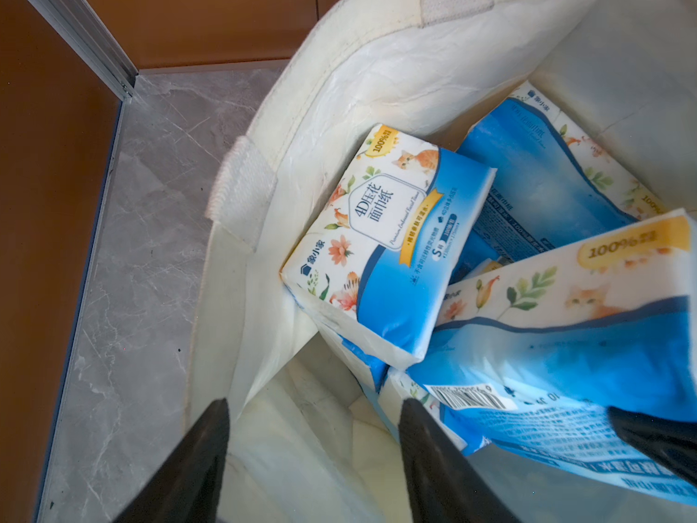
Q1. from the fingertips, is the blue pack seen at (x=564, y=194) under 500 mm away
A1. yes

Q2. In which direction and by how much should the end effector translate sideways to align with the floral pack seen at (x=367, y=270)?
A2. 29 mm right

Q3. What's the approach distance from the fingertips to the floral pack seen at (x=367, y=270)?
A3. ~94 mm

